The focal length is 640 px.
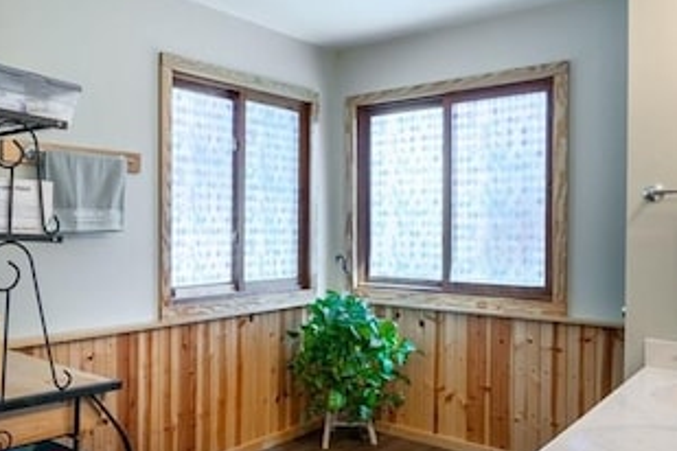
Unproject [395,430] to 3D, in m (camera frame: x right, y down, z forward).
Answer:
(0.32, 1.28, 4.13)

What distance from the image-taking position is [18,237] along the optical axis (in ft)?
4.91

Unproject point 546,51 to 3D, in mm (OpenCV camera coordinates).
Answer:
(1071, -932, 3716)

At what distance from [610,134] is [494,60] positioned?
751 millimetres

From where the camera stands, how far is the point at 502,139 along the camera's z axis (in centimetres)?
388

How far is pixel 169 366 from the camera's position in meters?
3.17

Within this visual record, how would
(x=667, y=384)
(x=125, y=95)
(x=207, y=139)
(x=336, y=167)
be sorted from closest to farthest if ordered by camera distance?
(x=667, y=384) < (x=125, y=95) < (x=207, y=139) < (x=336, y=167)

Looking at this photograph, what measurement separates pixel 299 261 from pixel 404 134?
41.1 inches

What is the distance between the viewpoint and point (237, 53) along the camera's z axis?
3640 millimetres

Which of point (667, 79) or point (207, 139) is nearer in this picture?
point (667, 79)

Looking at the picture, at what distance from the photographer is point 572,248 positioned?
11.9ft

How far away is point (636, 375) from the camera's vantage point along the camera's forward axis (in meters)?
2.39

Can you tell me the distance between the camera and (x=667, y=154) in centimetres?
261

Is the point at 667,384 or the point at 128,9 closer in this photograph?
the point at 667,384

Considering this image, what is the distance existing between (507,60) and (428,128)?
581 millimetres

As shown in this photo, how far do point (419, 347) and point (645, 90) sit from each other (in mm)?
1998

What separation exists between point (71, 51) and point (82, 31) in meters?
0.12

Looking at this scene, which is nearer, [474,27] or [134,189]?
[134,189]

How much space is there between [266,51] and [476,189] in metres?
1.48

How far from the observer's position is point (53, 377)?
4.98ft

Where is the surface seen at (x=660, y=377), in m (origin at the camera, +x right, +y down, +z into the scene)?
(1.04, 0.51, 2.38)

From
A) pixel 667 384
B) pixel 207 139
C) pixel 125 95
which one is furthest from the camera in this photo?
pixel 207 139

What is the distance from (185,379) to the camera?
3.26m
